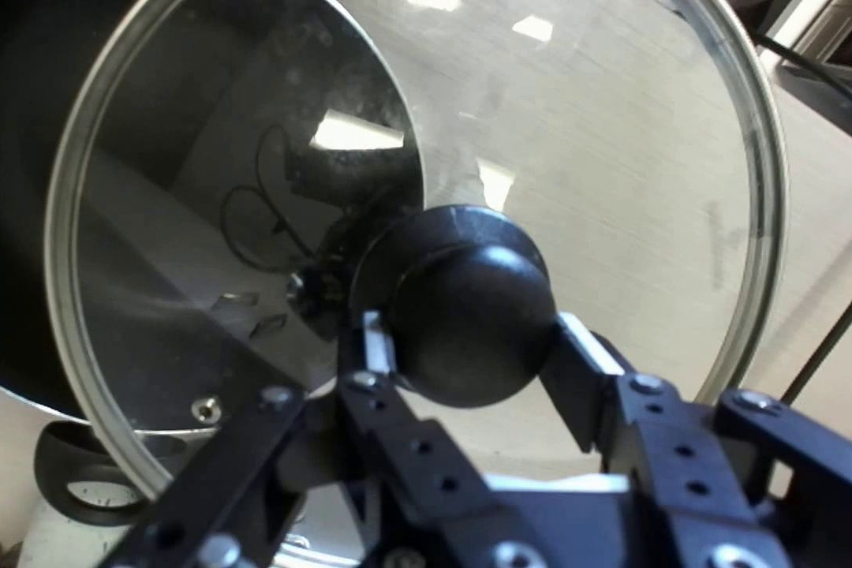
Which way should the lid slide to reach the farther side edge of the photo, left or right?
right
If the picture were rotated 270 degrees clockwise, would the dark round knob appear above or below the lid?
above
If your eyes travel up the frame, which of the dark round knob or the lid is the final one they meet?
the lid
